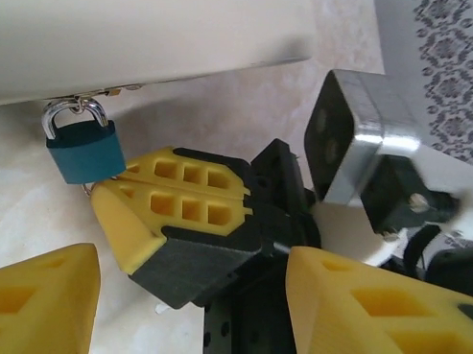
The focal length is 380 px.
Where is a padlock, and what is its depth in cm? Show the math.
Pixel: (84, 148)
Edge pixels: (48, 149), (114, 130)
Span in pixels = √((114 − 48)² + (149 − 130)²) = 69 px
True span ≈ 2.5 cm
Distance from the camera = focal length × true span / span in pixels = 380 × 2.5 / 69 = 13.8 cm
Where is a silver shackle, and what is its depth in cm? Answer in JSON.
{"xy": [78, 105], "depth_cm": 13.7}
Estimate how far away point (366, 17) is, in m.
0.520
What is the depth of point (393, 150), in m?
0.122
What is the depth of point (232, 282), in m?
0.167
